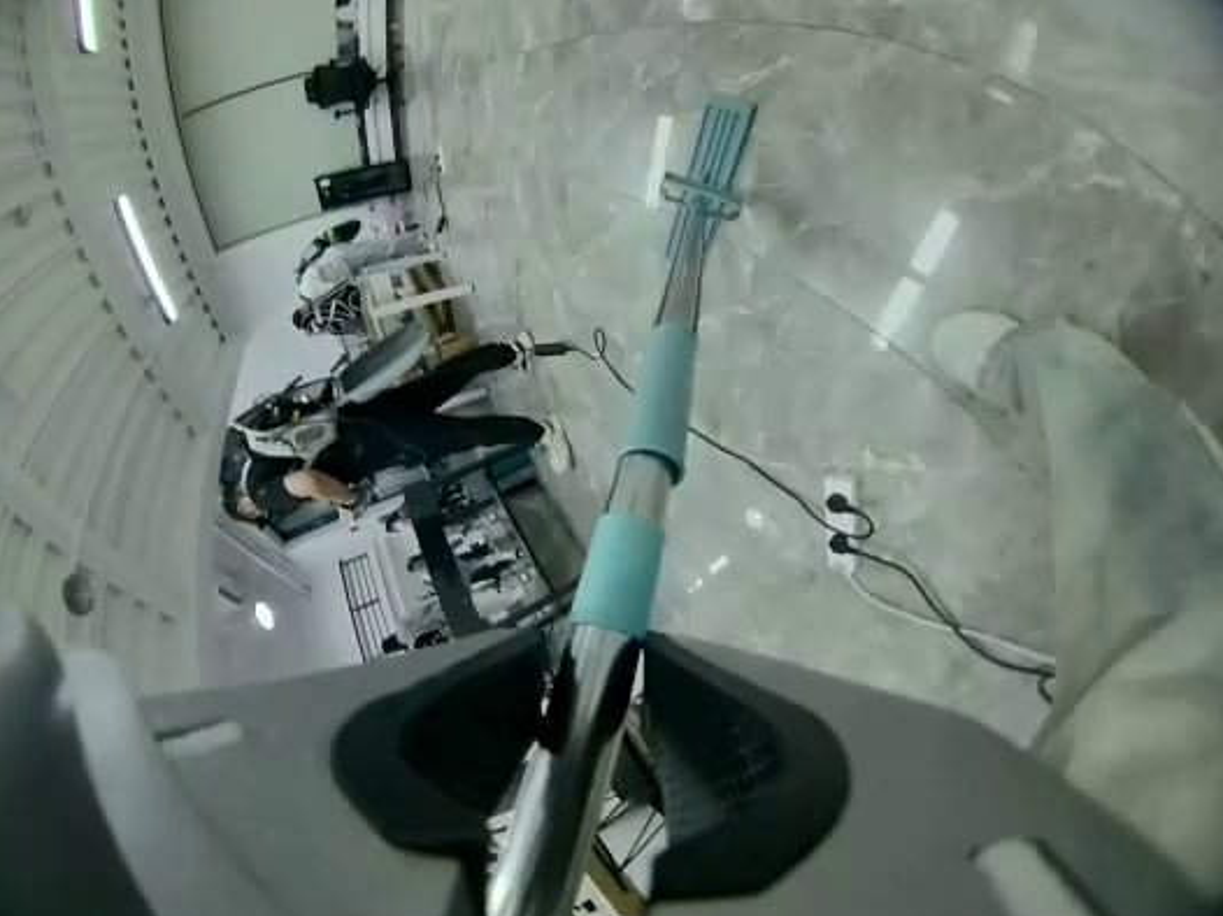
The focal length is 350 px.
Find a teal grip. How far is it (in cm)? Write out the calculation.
Pixel: (619, 580)
Edge pixels: (607, 629), (634, 516)
Span in pixels = √((634 − 607)² + (629 − 516)²) = 116 px
Real span ≈ 3.8 cm
Depth = focal length × real span ÷ span in pixels = 350 × 3.8 ÷ 116 = 11.5 cm
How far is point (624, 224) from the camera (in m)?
0.785
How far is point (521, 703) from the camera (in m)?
0.095
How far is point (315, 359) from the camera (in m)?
3.874
